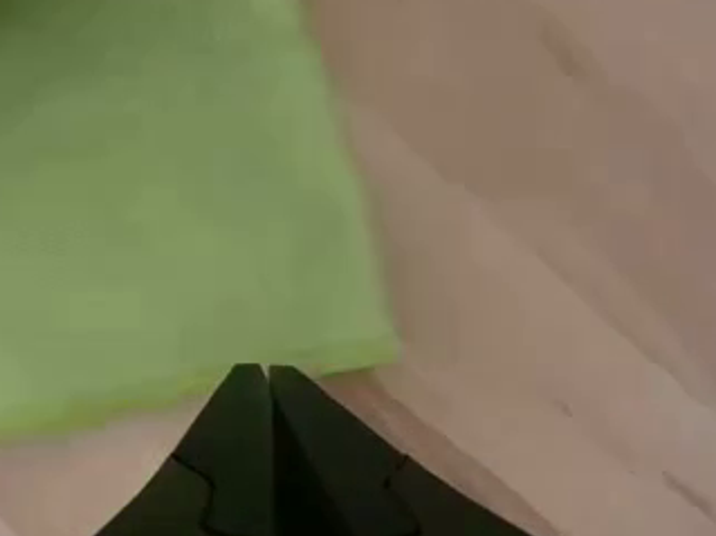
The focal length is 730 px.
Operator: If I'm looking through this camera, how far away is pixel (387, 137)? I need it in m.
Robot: It's roughly 0.172 metres from the lens.
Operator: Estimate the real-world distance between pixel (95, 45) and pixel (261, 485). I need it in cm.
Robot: Around 13.7 centimetres, point to point.
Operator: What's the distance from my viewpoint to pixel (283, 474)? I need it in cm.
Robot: Estimated at 8.3 centimetres.
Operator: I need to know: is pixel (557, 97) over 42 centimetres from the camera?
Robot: no
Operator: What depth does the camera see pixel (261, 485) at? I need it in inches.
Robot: 2.7 inches from the camera.
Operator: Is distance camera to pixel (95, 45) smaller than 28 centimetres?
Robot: yes
